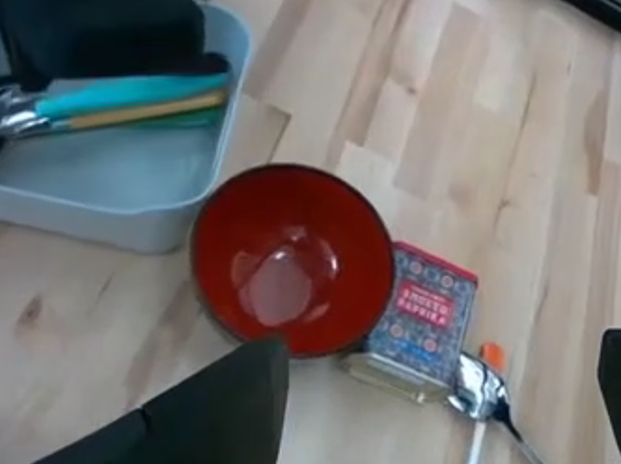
Robot: what's my move to the teal-handled utensil @ (144,95) in my own frame, on all axes in millimeters? Number only. Positive means right and up and forward.
(-161, 19, 280)
How far into the scene is the grey tray @ (163,189), counting from the camera in millimeters? Number only.
383
Along the line the hand is pointing, how far ahead of the fingertips does the small orange scrap @ (493,356) lie in millimeters? Number only.
276
how much do i slide the jaws over and up or down so they're lined up on the small orange scrap @ (493,356)
(in millimeters) Number only. Count right and up as positive.
(60, -159)
Is the grey tray @ (163,189) to the gripper's left or to its right?
left
